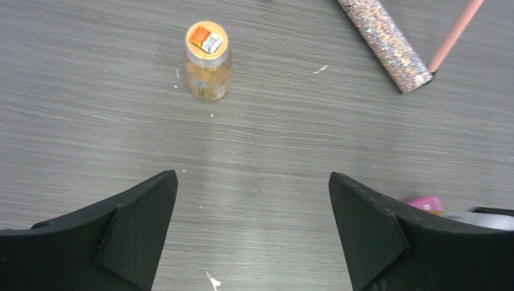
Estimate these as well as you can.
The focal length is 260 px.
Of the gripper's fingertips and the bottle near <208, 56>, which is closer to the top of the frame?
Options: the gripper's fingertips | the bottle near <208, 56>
the bottle near <208, 56>
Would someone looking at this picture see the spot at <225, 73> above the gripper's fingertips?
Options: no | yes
yes
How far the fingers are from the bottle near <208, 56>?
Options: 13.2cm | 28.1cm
13.2cm
